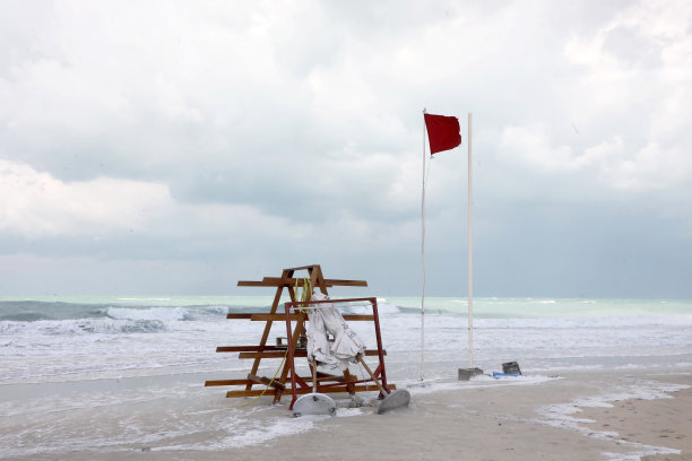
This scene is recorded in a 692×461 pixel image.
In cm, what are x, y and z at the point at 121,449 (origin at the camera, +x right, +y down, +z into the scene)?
(-241, 235, 604)

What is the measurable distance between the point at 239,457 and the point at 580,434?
3.80 meters

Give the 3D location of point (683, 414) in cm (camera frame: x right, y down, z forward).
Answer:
(456, 248, 761)

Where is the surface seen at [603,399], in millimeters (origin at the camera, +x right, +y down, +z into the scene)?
(4025, 2645, 8805)

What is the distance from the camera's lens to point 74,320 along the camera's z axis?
28.8 m

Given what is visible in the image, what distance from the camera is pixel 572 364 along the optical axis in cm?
1504

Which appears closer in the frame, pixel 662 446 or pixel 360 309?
pixel 662 446

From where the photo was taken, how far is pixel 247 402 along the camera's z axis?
881 cm

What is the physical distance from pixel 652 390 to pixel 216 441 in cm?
770

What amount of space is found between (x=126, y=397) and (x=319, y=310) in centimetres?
444

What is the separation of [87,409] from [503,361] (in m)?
11.3

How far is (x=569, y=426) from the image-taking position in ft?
22.4

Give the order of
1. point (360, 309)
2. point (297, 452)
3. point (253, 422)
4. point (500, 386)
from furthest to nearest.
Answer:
point (360, 309)
point (500, 386)
point (253, 422)
point (297, 452)

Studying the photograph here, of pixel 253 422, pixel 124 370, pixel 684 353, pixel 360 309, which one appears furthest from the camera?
pixel 360 309

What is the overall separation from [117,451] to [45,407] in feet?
12.9

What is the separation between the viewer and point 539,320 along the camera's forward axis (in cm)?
3800

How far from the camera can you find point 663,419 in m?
7.23

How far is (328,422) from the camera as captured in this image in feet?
23.3

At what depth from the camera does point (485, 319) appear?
1494 inches

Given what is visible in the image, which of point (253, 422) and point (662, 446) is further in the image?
point (253, 422)

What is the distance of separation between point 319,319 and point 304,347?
88 cm

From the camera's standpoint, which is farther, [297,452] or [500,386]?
[500,386]

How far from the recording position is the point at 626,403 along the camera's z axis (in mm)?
8391
